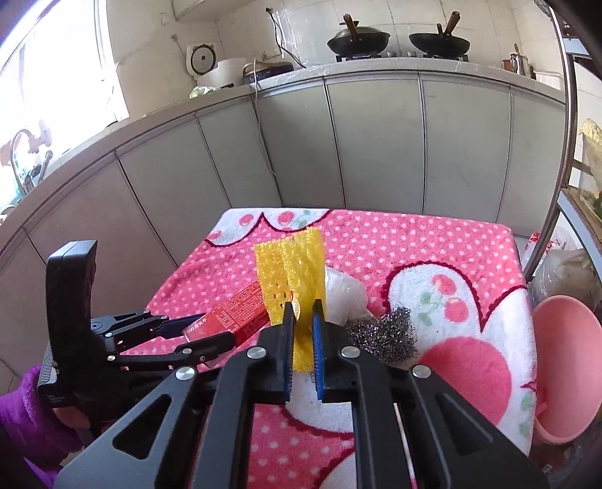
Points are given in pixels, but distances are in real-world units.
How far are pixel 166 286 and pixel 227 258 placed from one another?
11.5 centimetres

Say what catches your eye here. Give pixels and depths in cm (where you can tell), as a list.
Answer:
- yellow foam net (292,278)
- steel scourer (388,333): 15.8 cm
- pink basin (568,376)

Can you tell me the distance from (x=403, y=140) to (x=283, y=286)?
36.53 inches

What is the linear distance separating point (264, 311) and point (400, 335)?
0.400ft

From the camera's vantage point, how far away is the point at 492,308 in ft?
0.613

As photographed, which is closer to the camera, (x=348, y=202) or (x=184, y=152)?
(x=184, y=152)

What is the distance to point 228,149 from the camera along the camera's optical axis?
897 millimetres

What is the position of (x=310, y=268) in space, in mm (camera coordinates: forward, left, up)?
(139, -5, -12)

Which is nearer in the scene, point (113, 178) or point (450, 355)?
point (450, 355)

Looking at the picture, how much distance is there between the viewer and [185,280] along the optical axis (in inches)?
13.21

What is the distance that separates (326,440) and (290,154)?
1.143m

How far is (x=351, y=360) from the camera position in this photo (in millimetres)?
76

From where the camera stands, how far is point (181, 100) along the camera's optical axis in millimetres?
1094

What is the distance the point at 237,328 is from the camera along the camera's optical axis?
0.633 feet

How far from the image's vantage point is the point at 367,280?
268 millimetres

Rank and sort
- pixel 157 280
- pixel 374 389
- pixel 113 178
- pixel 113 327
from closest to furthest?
pixel 374 389, pixel 113 327, pixel 113 178, pixel 157 280

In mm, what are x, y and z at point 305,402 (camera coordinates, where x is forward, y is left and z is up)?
(175, -3, -138)

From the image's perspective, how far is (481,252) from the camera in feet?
0.795
